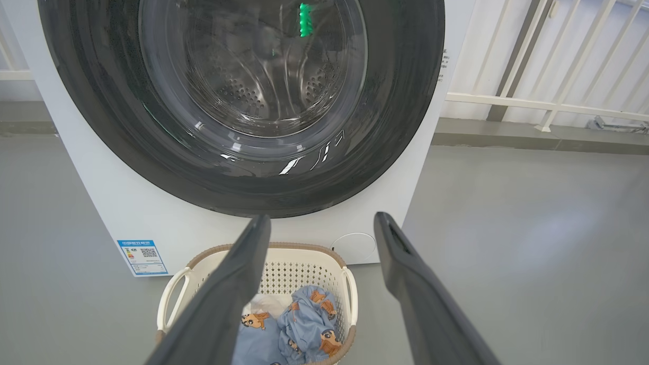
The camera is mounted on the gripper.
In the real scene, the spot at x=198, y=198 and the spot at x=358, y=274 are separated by 39.8 centimeters, point to point.
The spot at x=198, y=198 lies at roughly 41.4 centimeters from the camera.
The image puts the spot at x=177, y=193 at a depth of 40.8 centimeters.
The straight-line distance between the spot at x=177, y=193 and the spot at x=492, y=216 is 91.0 centimeters.
